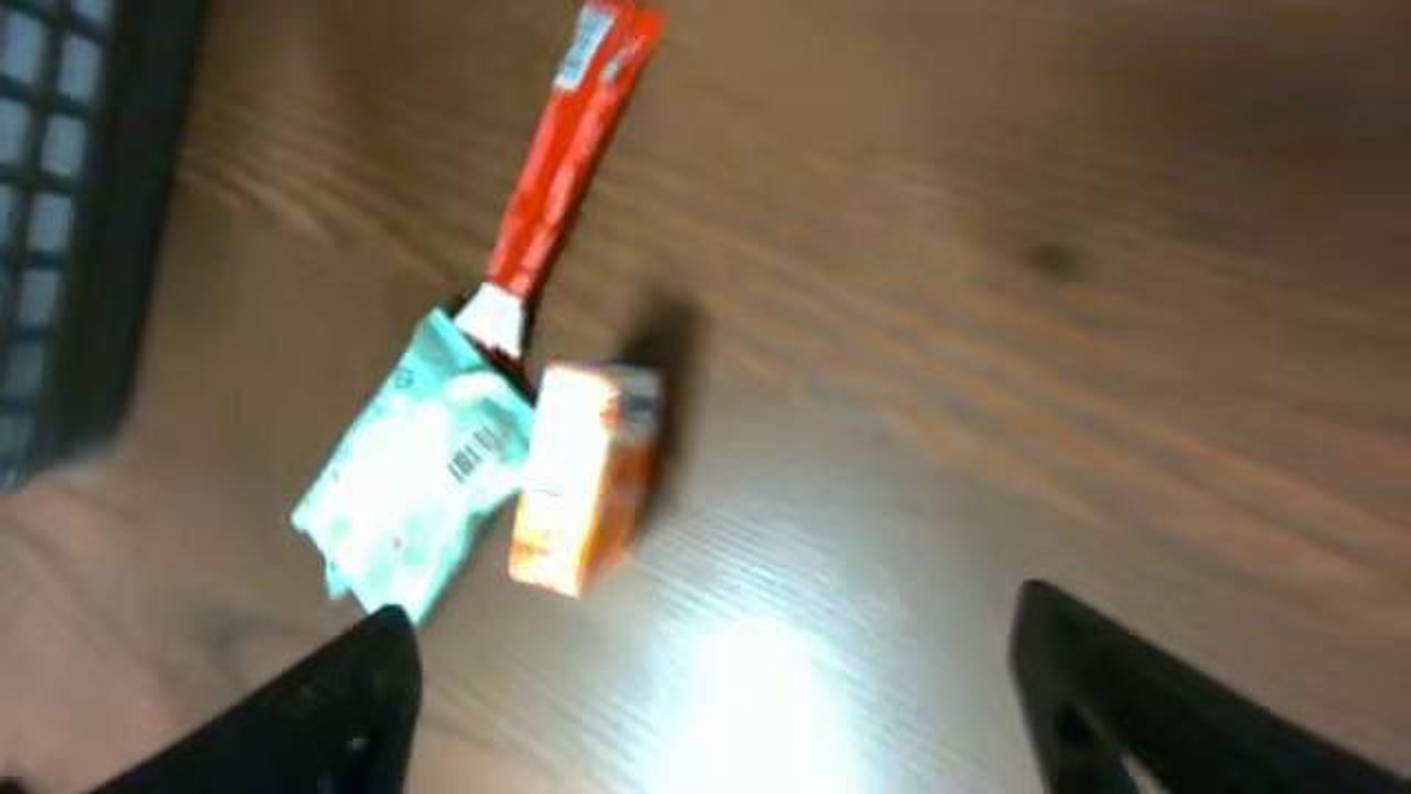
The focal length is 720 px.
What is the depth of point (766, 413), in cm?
26.3
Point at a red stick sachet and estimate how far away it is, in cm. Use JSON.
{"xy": [561, 153], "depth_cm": 28.1}
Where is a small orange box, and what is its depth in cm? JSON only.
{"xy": [587, 477], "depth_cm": 23.2}
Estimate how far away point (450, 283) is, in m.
0.32
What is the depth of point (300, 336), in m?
0.35
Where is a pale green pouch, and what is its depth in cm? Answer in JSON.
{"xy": [415, 477], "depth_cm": 29.1}
